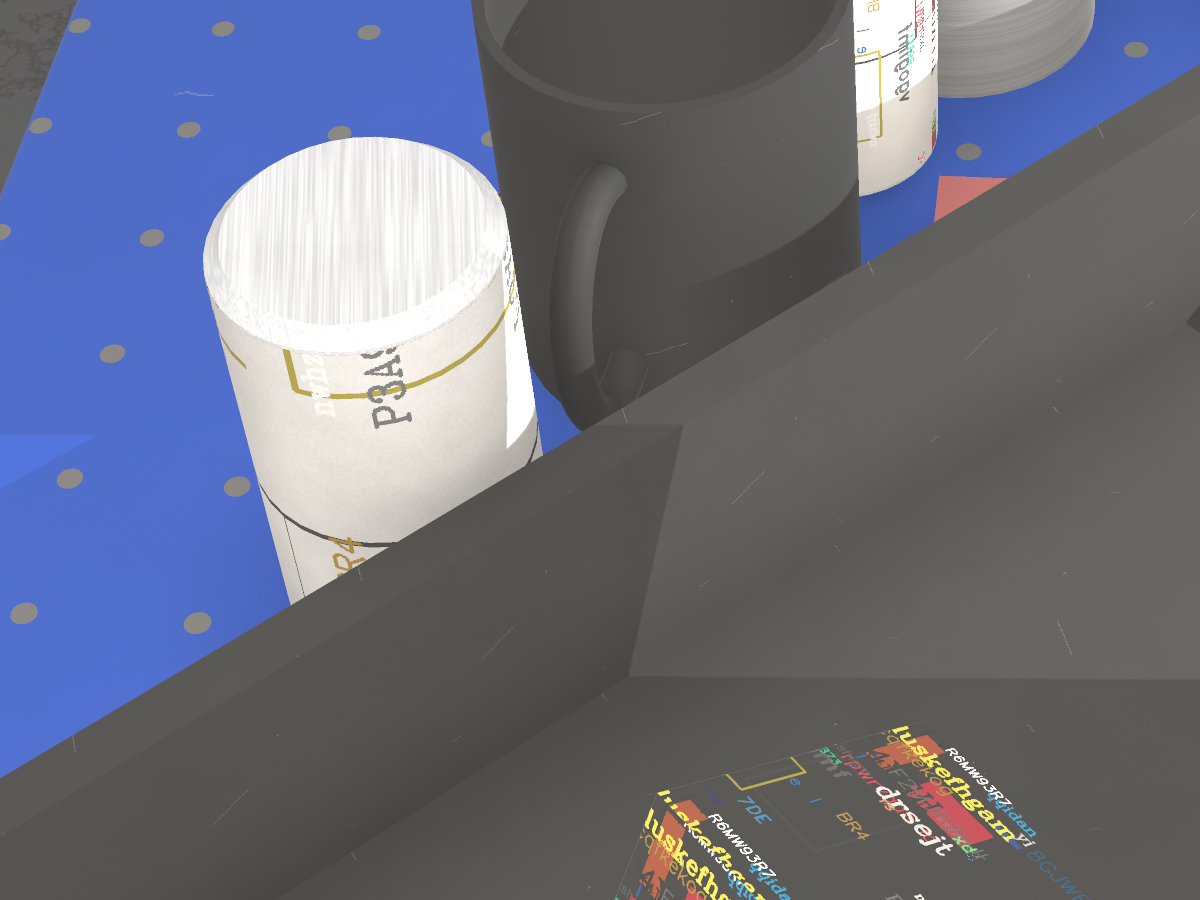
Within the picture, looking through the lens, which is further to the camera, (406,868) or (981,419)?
(981,419)

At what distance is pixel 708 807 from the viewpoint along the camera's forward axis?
1.826 feet

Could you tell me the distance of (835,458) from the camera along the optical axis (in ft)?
2.277

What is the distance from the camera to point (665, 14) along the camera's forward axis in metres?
0.756

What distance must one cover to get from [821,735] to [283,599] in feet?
0.457

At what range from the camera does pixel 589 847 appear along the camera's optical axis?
663 mm

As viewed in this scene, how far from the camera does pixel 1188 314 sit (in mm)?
754

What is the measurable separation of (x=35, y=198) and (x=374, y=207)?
225mm

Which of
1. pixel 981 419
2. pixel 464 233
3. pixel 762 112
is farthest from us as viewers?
pixel 981 419

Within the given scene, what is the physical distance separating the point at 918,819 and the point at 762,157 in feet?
0.587

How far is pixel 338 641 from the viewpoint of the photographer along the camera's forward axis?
62.0cm

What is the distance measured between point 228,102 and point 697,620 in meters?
0.245

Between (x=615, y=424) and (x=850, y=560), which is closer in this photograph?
(x=615, y=424)

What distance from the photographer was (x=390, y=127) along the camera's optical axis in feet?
2.747

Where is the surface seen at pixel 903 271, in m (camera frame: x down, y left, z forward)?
(-0.041, -0.069, 0.675)

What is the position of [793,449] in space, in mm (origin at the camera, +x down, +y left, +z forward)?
(0, -45, 681)

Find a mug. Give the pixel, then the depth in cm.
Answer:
[666, 178], 68.0 cm

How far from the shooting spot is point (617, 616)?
2.223 feet
